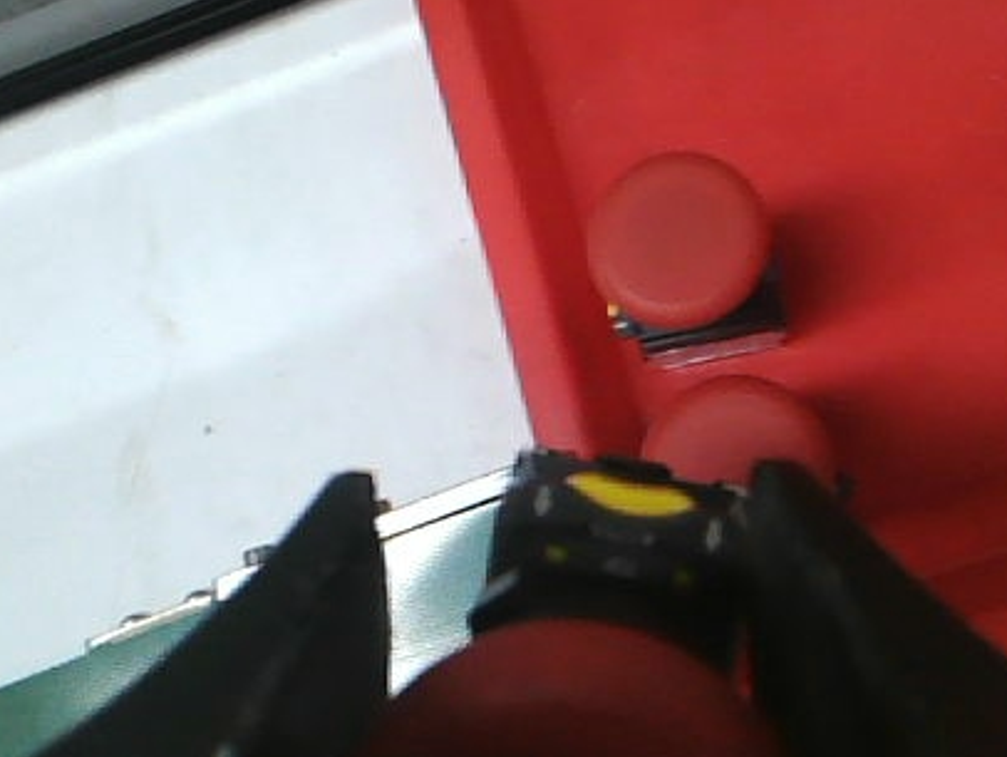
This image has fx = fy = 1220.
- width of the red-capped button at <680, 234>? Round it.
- 4 centimeters.
